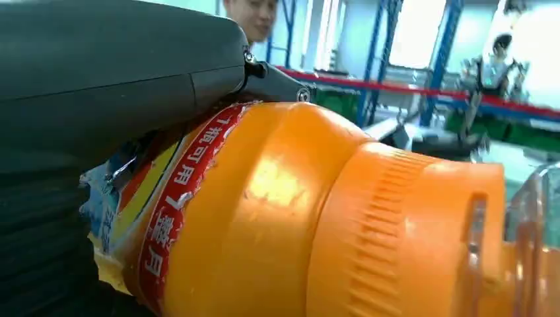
**Question:** depth of the spot at column 524, row 168
Give it in inches. A rough figure will do. Return JSON.
**Answer:** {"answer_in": 28}

